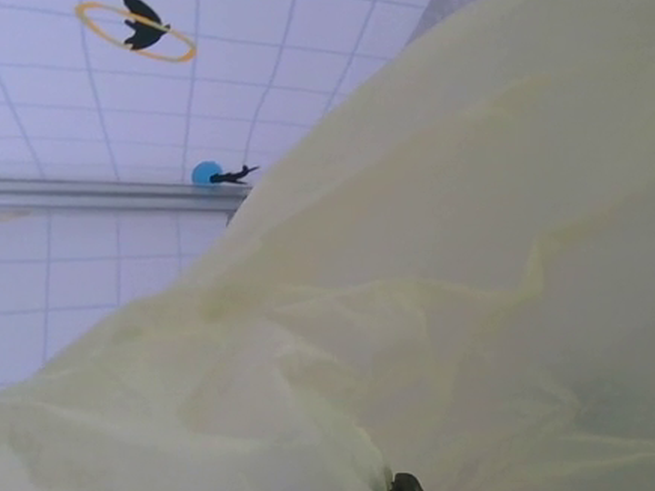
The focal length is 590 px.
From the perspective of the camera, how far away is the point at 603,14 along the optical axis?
9.99 inches

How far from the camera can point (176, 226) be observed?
87.3 cm

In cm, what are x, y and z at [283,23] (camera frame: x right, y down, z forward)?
(-3.9, -20.4, 56.6)

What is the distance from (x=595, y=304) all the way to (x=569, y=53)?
11.0 centimetres

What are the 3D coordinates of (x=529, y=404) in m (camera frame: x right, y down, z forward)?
(0.082, 0.064, 0.229)

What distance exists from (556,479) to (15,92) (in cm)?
63.5

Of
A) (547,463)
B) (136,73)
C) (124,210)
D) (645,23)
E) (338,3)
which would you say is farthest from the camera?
(124,210)

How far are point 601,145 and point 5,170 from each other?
76.0 cm

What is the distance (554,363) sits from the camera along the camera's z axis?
23.2cm

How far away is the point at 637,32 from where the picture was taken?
0.246 m

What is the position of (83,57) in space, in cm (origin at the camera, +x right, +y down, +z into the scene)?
(-23.1, -17.8, 59.5)

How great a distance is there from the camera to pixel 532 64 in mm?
255

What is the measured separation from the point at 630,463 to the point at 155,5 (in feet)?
1.665

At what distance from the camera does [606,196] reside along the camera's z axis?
23.6 cm

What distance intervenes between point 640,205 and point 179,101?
54.8 cm

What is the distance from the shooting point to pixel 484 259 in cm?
24.3

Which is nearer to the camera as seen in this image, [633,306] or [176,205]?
[633,306]

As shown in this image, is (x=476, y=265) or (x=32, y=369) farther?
(x=32, y=369)

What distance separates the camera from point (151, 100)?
2.194 ft

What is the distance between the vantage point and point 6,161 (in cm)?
77.0

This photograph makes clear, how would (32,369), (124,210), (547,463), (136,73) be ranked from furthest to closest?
1. (124,210)
2. (32,369)
3. (136,73)
4. (547,463)

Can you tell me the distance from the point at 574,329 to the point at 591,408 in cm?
3.3

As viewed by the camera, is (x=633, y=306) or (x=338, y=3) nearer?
(x=633, y=306)
